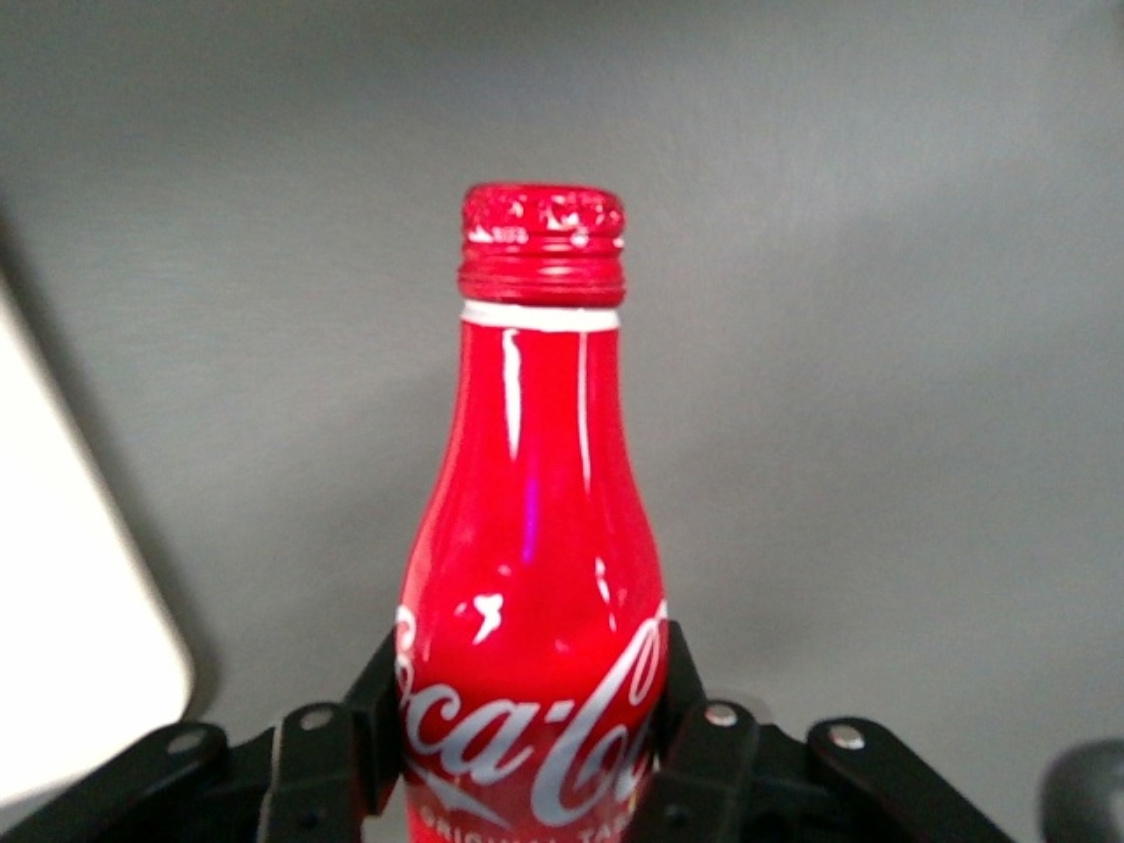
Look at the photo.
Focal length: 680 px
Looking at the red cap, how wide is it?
1.8 cm wide.

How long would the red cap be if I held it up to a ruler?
2.6 cm.

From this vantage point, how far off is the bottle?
Depth: 10.5 cm.

